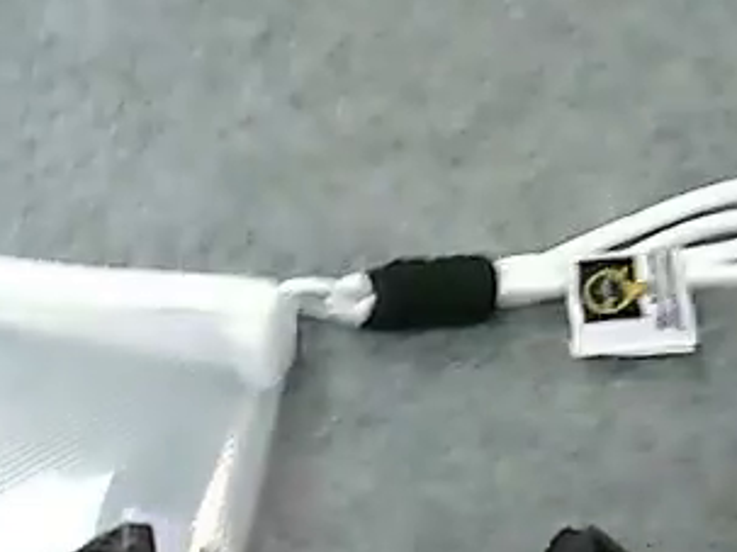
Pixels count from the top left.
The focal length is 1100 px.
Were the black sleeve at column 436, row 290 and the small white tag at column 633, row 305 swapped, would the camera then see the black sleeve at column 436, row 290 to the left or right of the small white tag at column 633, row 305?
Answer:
right
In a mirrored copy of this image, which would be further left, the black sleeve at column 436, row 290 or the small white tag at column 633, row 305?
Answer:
the small white tag
